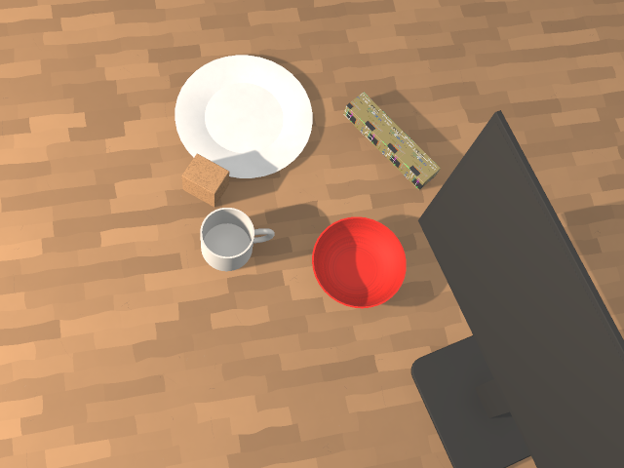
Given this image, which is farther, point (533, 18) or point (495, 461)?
point (533, 18)

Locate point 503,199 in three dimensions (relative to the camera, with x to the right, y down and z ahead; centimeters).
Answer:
(24.1, -4.3, 97.9)

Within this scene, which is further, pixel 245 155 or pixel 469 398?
pixel 245 155

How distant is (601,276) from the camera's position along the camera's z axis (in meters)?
1.43

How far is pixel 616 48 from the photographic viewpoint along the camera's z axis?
1.60 metres

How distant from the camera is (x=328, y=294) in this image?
1.31 meters

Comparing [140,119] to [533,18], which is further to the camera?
[533,18]

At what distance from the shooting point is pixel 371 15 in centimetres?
156.1

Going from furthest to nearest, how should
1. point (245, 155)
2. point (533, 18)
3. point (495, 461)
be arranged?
point (533, 18) → point (245, 155) → point (495, 461)

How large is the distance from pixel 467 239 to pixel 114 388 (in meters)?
0.62

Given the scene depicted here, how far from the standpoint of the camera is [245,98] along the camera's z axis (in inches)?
57.62

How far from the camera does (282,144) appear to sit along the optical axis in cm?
143.6

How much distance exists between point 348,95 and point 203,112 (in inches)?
11.02

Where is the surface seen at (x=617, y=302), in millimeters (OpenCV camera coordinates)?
(557, 125, 1420)

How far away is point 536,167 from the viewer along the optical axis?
1.49 m

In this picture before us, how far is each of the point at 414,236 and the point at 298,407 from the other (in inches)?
14.67

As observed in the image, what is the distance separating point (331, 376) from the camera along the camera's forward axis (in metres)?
1.32

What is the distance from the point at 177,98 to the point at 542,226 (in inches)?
30.49

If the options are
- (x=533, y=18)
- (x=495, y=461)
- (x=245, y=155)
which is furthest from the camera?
(x=533, y=18)

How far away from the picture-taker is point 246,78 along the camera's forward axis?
147.5 cm

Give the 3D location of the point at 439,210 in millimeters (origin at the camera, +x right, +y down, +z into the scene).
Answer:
(193, -36, 1182)

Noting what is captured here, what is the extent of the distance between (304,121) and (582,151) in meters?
0.55

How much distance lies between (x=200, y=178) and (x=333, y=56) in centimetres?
39.1
